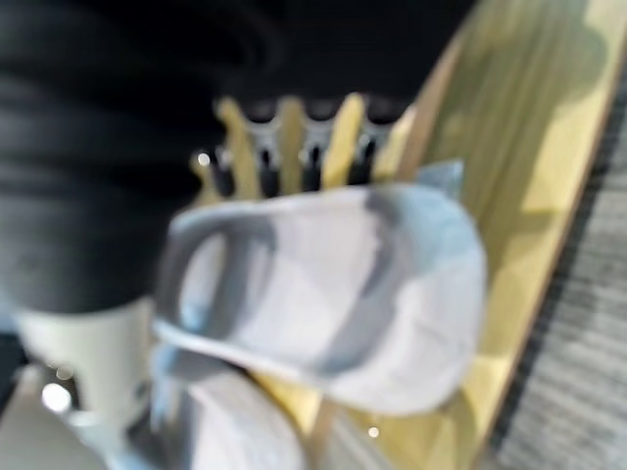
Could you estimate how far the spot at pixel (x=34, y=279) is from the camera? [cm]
I'd estimate 7.8 centimeters.
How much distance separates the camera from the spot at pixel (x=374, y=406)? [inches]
The spot at pixel (x=374, y=406) sits about 5.0 inches away.
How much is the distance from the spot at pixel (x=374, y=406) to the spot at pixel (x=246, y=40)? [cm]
13.2 centimeters
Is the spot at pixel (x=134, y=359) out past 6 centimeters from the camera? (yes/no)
yes
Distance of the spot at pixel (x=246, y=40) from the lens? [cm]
Looks like 6.3 centimeters.
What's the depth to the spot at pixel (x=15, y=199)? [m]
I'd say 0.062 meters.
